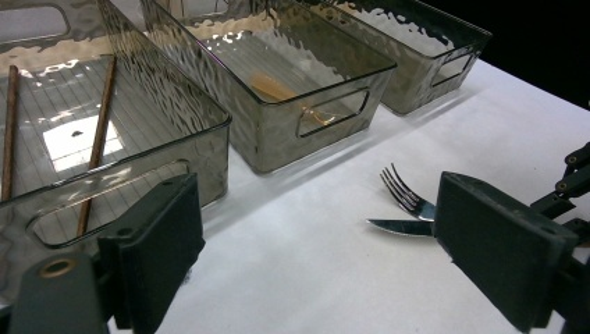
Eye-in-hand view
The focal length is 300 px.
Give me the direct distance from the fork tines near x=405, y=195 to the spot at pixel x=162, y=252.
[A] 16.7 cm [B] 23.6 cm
[B]
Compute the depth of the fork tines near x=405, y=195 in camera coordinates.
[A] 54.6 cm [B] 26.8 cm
[B]
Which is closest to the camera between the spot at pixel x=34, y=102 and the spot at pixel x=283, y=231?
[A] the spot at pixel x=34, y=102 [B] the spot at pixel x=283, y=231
[B]
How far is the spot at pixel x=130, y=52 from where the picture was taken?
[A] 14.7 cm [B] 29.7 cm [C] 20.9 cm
[B]
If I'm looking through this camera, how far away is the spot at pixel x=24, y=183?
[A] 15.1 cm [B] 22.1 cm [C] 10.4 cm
[B]
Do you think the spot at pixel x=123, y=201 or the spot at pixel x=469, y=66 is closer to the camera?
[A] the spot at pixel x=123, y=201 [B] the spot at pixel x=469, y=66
[A]
